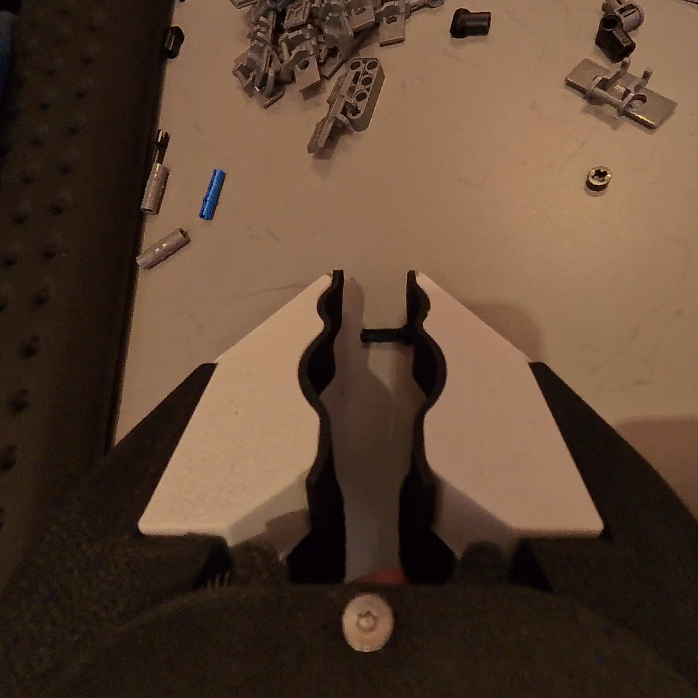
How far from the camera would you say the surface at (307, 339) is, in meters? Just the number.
0.102
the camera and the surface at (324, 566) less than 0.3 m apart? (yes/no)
Yes
